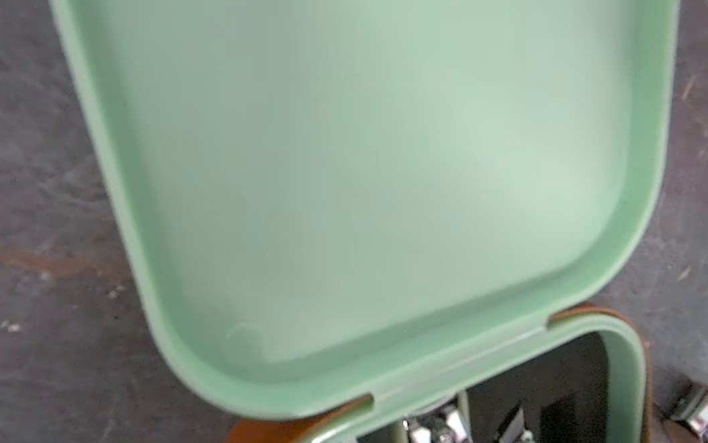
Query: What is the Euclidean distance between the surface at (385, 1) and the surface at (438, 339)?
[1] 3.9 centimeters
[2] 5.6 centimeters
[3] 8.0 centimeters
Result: 2
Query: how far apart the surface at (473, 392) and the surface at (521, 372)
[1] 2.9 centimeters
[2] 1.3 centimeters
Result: 2
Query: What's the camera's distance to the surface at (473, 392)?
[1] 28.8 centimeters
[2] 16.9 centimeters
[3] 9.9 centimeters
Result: 3
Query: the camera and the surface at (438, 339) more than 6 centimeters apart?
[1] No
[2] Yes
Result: 2
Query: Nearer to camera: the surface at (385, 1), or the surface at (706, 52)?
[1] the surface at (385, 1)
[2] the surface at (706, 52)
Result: 1
